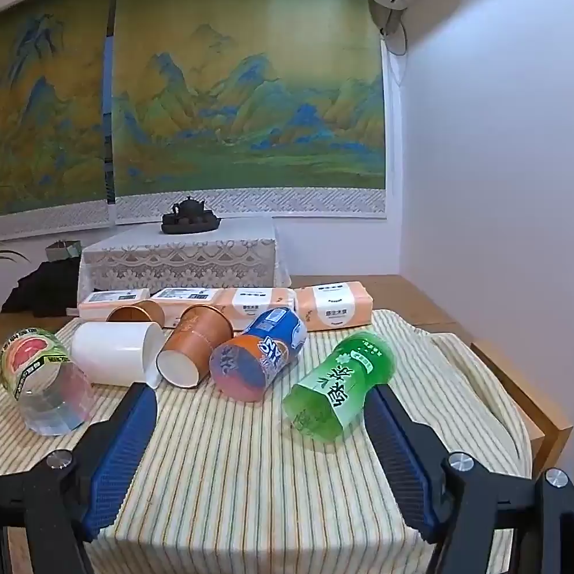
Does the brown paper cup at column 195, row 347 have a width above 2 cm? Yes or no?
Yes
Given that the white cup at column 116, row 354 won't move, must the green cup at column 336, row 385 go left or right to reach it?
Left
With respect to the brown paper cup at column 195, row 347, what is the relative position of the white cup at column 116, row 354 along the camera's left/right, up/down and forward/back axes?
Left by 8 cm, down by 1 cm, back by 3 cm
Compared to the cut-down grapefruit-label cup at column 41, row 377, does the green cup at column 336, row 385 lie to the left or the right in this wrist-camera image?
Right
